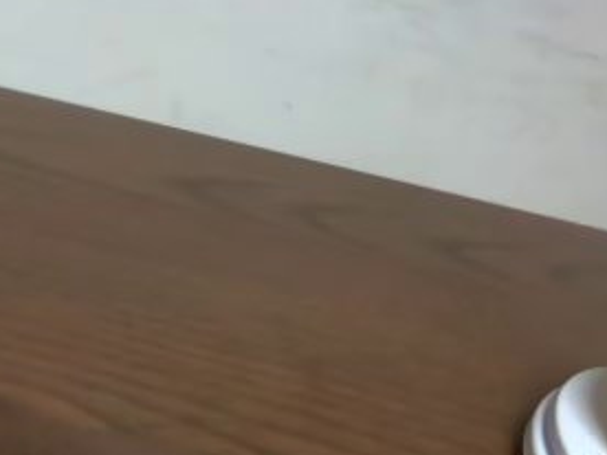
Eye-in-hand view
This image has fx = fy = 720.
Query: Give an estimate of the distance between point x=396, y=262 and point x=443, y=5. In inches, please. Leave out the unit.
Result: 8.2
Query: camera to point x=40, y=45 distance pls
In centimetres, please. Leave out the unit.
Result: 57.6
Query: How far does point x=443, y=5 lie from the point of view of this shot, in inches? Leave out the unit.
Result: 22.4
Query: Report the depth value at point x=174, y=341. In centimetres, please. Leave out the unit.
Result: 37.0
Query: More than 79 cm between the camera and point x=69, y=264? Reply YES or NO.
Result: NO
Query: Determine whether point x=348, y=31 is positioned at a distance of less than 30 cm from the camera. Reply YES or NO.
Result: NO
